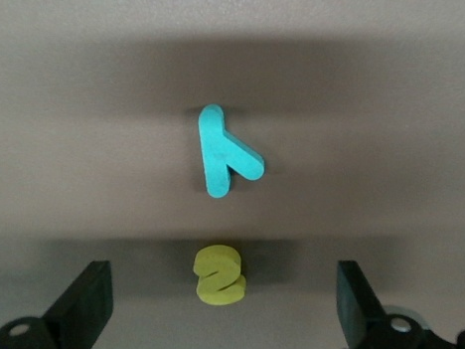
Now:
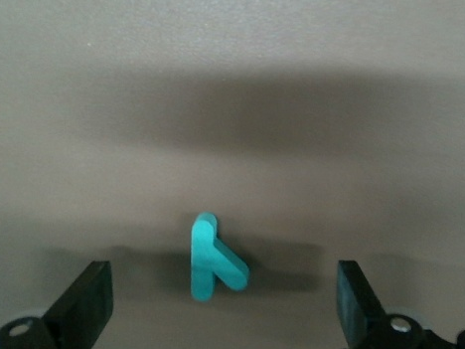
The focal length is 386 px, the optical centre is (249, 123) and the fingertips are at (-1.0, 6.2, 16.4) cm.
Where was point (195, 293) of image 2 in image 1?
[211, 190]
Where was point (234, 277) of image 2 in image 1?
[250, 166]
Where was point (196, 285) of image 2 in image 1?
[211, 181]
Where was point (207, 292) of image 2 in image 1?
[223, 187]
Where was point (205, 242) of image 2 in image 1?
[214, 133]
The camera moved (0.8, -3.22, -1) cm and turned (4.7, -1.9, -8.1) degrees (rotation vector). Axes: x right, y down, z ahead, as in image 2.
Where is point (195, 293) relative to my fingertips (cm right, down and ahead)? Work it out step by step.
Same point in image 1: (211, 190)
Lens distortion: small
With the camera's turn undone = (211, 190) rotated by (-4.7, 1.9, 8.1) degrees = (212, 218)
Parallax in y = 218 - 293 = -75 px
Pixels from centre = 218 - 123 = 95 px
Depth = (focal length * move down - pixels from centre * move ahead) / parallax = (386 * (-3.22) - 95 * (-1)) / (-75) = (-1242.92 - (-95)) / (-75) = -1147.92 / (-75) = 15.3 cm
Right of the camera = (x - centre x) * depth / focal length = (195 - 249) * 15.3 / 386 = -2.1 cm
Down from the camera = (y - centre y) * depth / focal length = (293 - 123) * 15.3 / 386 = 6.7 cm
From the fingertips = (right, down, depth) - fingertips = (-2.1, 6.7, 15.3) - (-1.0, 6.2, 16.4) = (-1.1, 0.5, -1.1) cm
Between the fingers? yes
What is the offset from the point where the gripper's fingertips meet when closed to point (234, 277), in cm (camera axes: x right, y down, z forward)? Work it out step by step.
Same point in image 1: (250, 166)
Lens distortion: small
With the camera's turn undone = (250, 166) rotated by (-4.7, 1.9, 8.1) degrees = (254, 199)
Parallax in y = 199 - 277 = -78 px
Pixels from centre = 199 - 123 = 76 px
Depth = (focal length * move down - pixels from centre * move ahead) / parallax = (386 * (-3.22) - 76 * (-1)) / (-78) = (-1242.92 - (-76)) / (-78) = -1166.92 / (-78) = 15.0 cm
Right of the camera = (x - centre x) * depth / focal length = (234 - 249) * 15.0 / 386 = -0.6 cm
Down from the camera = (y - centre y) * depth / focal length = (277 - 123) * 15.0 / 386 = 6.0 cm
From the fingertips = (right, down, depth) - fingertips = (-0.6, 6.0, 15.0) - (-1.0, 6.2, 16.4) = (0.4, -0.2, -1.4) cm
Between the fingers? yes
